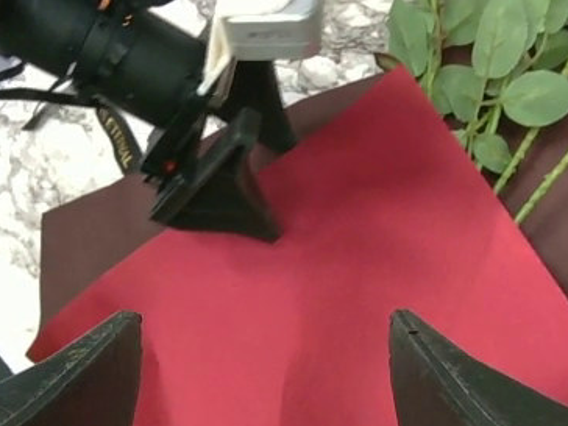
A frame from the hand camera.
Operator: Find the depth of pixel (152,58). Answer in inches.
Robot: Around 12.4 in.
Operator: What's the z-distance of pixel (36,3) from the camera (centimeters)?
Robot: About 29.2 cm.
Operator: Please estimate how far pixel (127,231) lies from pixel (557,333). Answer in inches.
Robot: Roughly 14.0 in.
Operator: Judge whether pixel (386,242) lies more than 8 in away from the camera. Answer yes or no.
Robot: Yes.
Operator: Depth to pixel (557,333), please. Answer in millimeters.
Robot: 314 mm, roughly.
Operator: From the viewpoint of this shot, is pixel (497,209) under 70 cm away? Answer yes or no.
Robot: Yes.
